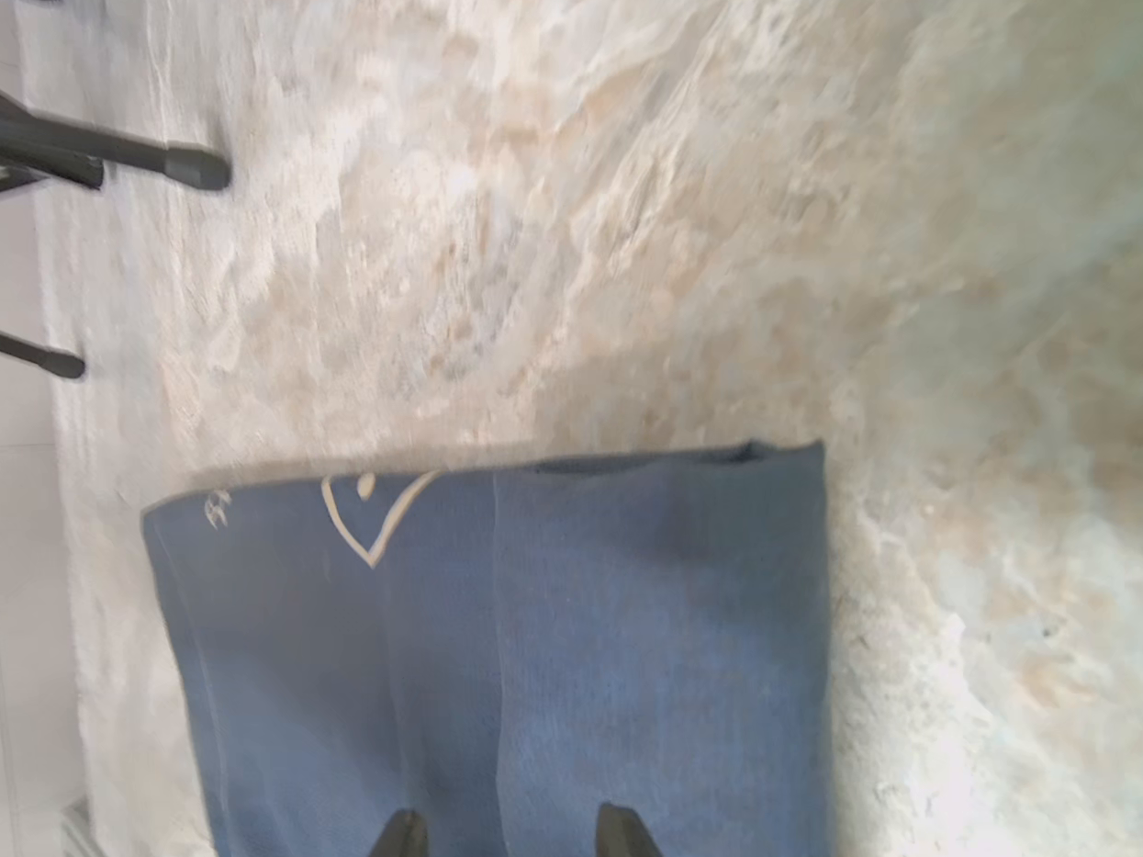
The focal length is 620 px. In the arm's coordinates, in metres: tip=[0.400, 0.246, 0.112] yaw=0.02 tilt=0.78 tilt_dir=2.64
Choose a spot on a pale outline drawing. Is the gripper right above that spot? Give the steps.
Pale outline drawing: at (367, 521)
Spot straight below the gripper: (749, 647)
Offset right in the image ≈ -0.152 m
Offset up in the image ≈ 0.016 m
Image right, in the arm's axes = (cos(yaw), sin(yaw)) = (cos(0.02), sin(0.02)) = (1.000, 0.020)
Image up, in the arm's axes = (-sin(yaw), cos(yaw)) = (-0.020, 1.000)
Move = offset right · image right + offset up · image up = -0.152 · (1.000, 0.020) + 0.016 · (-0.020, 1.000) = (-0.152, 0.013) m
Target = tip + move = (0.400, 0.246) + (-0.152, 0.013) = (0.248, 0.259) m
Length of the move = √((-0.152)² + 0.013²) = 0.153 m
Lined up (within 0.02 m)? 0.153 ≥ 0.02, so no
